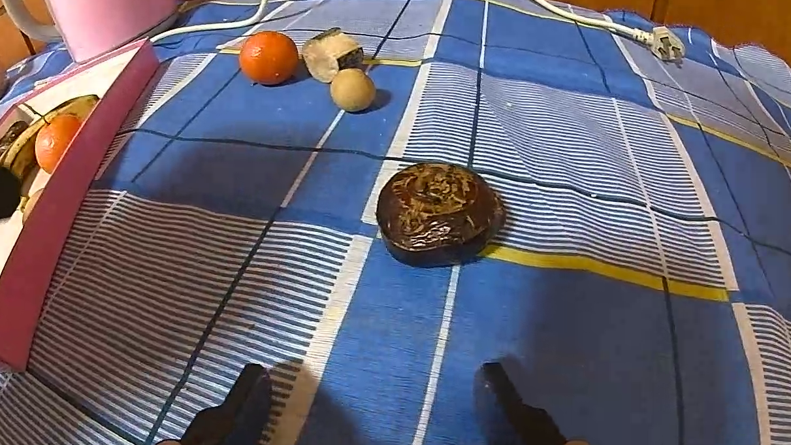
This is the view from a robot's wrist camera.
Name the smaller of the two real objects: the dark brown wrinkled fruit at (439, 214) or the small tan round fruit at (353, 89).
small tan round fruit

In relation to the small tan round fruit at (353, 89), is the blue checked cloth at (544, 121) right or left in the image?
right

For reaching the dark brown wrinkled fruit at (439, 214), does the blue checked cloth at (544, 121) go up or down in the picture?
down

